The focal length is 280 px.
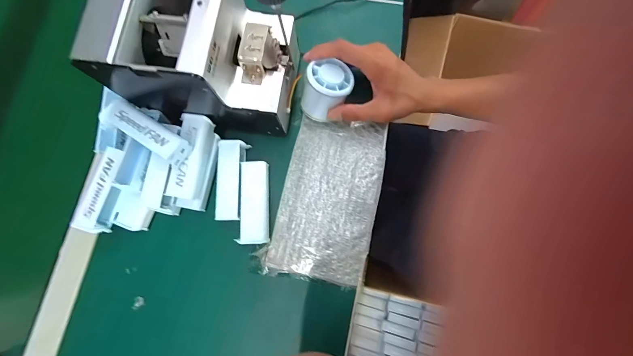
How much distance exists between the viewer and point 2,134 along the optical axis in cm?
55.7

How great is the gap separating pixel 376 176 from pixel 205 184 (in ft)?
0.717

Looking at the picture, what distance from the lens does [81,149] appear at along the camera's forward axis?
0.628 metres

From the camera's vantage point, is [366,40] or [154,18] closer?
[154,18]

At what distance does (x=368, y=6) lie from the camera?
413mm

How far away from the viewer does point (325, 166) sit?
364 millimetres

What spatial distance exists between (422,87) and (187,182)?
30.7 centimetres

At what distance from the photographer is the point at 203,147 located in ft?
1.101

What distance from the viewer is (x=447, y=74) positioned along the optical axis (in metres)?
0.892

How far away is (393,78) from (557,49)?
0.785m

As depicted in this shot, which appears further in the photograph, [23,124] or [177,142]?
[23,124]

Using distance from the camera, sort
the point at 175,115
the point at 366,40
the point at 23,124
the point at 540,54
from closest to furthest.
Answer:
the point at 175,115, the point at 366,40, the point at 23,124, the point at 540,54

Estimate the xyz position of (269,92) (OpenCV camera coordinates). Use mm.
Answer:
(-52, -96, 307)

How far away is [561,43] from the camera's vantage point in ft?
2.529

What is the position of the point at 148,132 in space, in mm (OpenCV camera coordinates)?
(-187, -50, 306)

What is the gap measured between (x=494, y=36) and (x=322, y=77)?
0.770 metres

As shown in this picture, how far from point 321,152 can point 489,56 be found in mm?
767

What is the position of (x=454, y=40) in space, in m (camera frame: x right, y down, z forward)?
(0.415, -0.414, 0.830)

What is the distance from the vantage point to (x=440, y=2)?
79.6cm

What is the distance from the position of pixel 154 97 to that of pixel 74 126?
1.517 ft

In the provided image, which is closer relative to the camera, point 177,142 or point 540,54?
point 177,142

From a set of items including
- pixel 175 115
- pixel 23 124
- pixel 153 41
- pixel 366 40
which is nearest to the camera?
pixel 153 41

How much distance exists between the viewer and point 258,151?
0.380m
